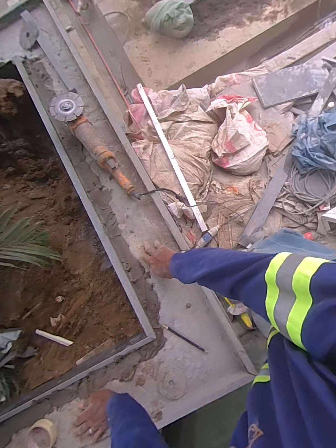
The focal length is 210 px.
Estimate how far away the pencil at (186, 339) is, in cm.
64.1
